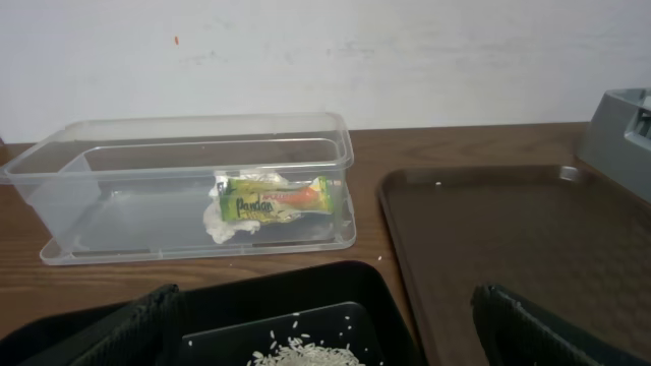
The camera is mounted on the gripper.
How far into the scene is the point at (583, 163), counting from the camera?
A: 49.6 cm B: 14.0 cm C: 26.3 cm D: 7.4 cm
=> A
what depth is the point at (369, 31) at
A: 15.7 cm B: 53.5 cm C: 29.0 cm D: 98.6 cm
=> B
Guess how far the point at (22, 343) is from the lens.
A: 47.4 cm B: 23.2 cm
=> B
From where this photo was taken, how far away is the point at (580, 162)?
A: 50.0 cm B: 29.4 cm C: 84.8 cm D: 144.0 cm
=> A
